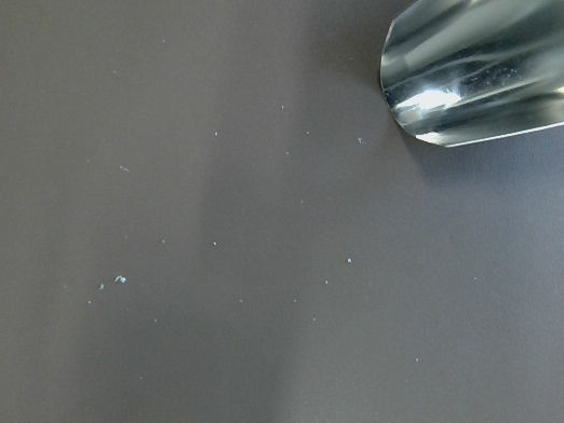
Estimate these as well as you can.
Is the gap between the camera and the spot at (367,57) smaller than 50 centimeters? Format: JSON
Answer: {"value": true}
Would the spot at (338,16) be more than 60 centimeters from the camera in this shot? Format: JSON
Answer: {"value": false}
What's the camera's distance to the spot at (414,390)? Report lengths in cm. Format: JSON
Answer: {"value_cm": 25.5}
